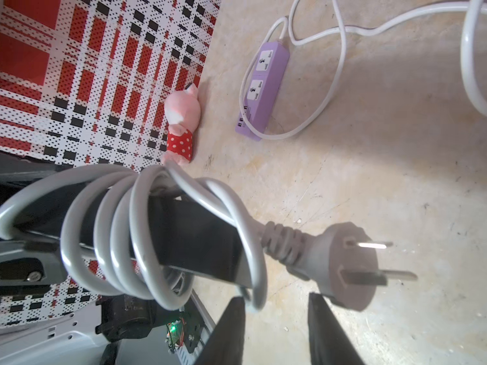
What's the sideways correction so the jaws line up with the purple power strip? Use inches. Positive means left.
0.4
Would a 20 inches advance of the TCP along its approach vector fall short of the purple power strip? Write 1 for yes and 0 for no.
0
